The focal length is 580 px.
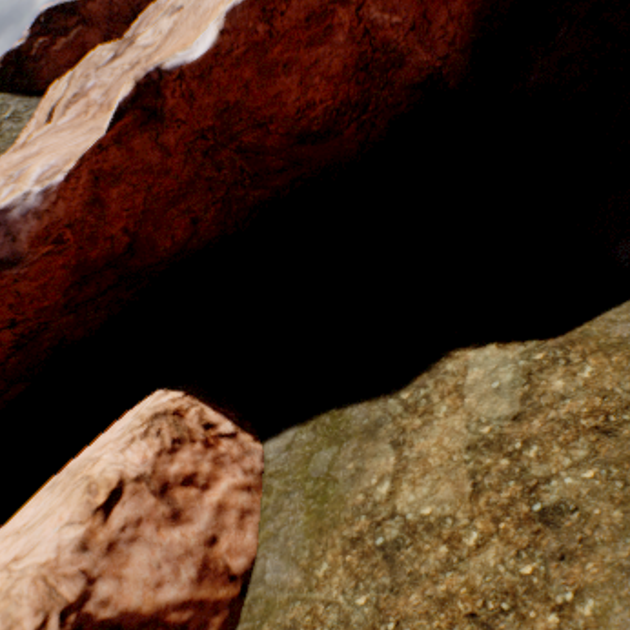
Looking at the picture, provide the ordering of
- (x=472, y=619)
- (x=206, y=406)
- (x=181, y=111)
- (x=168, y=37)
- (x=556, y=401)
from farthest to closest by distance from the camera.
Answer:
(x=168, y=37), (x=181, y=111), (x=206, y=406), (x=556, y=401), (x=472, y=619)

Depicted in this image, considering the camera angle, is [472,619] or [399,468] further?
[399,468]

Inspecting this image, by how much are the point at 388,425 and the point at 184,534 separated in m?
5.17

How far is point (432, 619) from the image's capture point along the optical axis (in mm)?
10116

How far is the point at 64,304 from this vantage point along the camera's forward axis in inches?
790

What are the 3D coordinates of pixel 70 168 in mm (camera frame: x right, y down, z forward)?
(-7175, -4228, 16969)

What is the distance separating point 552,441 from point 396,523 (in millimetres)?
3494

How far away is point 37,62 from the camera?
5726 centimetres

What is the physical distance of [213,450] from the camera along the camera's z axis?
46.4 feet

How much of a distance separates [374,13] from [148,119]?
7.49 meters

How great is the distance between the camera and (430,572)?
35.1 ft

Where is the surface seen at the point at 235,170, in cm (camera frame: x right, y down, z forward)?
(-277, -493, 2023)

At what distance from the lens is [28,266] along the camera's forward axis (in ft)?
58.9

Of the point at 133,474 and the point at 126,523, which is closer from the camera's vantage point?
the point at 126,523

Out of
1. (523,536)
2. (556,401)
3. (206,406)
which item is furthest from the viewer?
(206,406)

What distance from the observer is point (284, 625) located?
11159mm

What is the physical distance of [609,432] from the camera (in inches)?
440

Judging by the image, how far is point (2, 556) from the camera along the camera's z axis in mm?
12522

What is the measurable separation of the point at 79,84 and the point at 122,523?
20617 millimetres

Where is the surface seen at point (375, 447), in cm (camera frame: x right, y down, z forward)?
(136, 304, 1318)

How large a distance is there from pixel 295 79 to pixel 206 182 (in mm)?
4542

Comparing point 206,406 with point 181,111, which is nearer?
point 206,406

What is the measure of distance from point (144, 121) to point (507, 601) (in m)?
15.5
